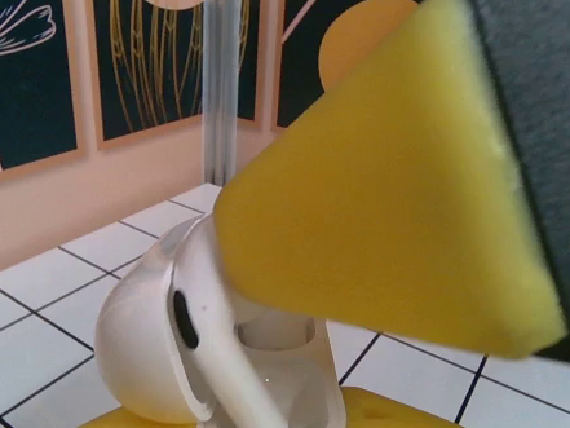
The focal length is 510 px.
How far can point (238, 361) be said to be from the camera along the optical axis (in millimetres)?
67

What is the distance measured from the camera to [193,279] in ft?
0.215

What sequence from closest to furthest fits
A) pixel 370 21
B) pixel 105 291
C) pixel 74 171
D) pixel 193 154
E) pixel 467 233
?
pixel 467 233
pixel 105 291
pixel 74 171
pixel 370 21
pixel 193 154

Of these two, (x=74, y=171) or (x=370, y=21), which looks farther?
(x=370, y=21)

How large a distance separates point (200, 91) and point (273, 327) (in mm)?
780

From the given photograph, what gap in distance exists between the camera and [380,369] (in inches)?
19.05

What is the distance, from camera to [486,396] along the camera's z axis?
46.5 cm

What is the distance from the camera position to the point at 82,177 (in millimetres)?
664

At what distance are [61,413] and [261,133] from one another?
553 mm

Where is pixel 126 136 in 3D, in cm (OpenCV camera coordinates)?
(-22.4, -10.9, 71.2)

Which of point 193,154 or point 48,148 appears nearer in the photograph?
point 48,148

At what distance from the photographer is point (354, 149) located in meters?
0.051

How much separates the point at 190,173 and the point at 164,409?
0.811 metres

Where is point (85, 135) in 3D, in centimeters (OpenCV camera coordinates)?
(-25.8, -10.2, 65.1)

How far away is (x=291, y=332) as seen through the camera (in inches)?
3.59

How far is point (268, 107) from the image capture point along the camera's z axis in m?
0.825

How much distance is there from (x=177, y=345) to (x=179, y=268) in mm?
10

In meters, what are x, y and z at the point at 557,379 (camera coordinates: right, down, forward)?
(0.260, 0.158, 0.493)

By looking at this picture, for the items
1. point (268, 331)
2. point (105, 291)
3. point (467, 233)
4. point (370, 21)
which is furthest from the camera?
point (370, 21)

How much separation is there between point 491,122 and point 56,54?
636mm

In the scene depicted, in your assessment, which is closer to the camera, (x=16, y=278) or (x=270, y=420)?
(x=270, y=420)

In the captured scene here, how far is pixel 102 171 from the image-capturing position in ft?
2.274

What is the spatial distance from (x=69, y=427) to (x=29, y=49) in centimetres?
40.3
